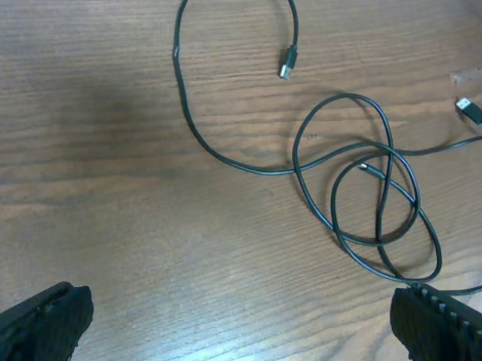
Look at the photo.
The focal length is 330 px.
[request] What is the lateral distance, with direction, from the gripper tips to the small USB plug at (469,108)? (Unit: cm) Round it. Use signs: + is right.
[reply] +28
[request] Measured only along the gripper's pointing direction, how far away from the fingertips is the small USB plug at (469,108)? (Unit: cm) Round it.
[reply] 34
